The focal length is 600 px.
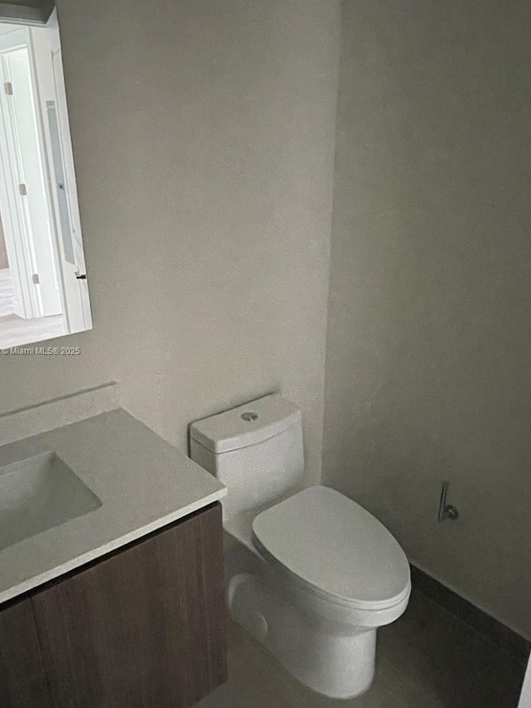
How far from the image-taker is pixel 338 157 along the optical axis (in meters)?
1.96

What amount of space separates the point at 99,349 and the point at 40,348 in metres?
0.15

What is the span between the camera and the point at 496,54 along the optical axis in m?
1.50

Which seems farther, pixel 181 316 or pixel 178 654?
pixel 181 316

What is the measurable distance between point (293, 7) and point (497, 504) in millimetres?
1560

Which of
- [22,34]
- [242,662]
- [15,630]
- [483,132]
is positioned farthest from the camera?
[242,662]

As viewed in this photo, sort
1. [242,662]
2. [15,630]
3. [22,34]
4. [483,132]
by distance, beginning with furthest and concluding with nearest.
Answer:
[242,662]
[483,132]
[22,34]
[15,630]

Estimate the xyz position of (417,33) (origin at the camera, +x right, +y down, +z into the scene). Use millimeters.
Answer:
(415, -876, 1651)

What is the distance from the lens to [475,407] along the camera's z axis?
1796 mm

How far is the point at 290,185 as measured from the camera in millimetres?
1882

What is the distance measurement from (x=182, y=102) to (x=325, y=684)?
1.68m

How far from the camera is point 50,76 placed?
1.35 m

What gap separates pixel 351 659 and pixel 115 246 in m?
1.33

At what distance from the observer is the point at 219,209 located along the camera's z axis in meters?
1.73

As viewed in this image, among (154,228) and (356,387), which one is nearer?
(154,228)

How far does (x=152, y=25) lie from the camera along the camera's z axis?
146 centimetres

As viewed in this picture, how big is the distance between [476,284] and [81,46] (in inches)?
46.2

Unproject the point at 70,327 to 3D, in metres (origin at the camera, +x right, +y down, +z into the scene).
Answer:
(-0.50, -0.07, 1.54)

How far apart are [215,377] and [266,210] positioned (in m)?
0.54

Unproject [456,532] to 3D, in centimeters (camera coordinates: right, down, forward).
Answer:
(62, 58, 198)

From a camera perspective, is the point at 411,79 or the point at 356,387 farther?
the point at 356,387

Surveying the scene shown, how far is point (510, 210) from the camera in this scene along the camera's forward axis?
1.57 meters

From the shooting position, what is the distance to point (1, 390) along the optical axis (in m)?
1.48
